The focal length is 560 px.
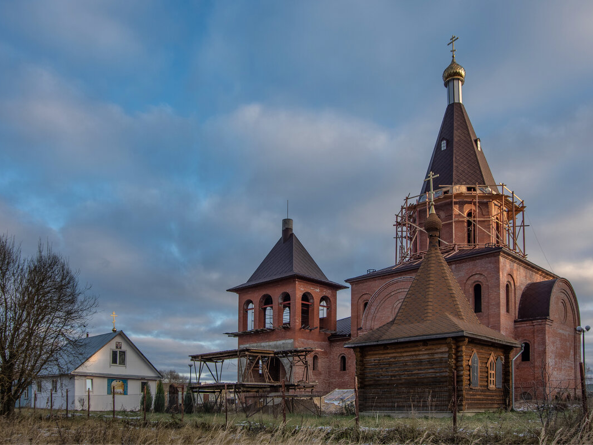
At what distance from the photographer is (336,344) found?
2851 centimetres

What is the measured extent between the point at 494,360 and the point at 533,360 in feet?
16.0

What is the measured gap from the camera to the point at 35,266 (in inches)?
751

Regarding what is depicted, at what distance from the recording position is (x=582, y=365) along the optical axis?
33.0ft

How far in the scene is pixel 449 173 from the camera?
2704cm

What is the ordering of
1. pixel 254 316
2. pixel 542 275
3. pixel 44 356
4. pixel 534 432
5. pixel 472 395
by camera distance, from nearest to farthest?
pixel 534 432
pixel 472 395
pixel 44 356
pixel 542 275
pixel 254 316

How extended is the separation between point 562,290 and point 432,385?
34.8ft

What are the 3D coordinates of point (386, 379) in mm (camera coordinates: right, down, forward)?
(2715, 4728, 16820)

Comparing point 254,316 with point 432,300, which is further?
point 254,316

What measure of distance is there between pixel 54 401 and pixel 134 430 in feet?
67.6

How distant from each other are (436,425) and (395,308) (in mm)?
14167

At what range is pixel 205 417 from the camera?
655 inches

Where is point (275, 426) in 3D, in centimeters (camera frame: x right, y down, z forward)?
(-42, 412, 1126)

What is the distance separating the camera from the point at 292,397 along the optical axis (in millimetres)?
19515

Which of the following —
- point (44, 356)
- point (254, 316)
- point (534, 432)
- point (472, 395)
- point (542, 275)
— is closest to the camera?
point (534, 432)

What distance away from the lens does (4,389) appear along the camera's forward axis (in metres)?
17.7

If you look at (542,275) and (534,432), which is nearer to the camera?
(534,432)

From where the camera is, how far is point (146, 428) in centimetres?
1142

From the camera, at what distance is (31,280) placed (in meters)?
18.7

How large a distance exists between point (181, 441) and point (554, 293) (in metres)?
18.1

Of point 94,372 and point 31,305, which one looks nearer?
point 31,305

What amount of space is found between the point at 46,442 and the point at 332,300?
21.3 metres

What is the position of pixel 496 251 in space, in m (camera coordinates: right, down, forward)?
(7.78, 1.15, 21.80)
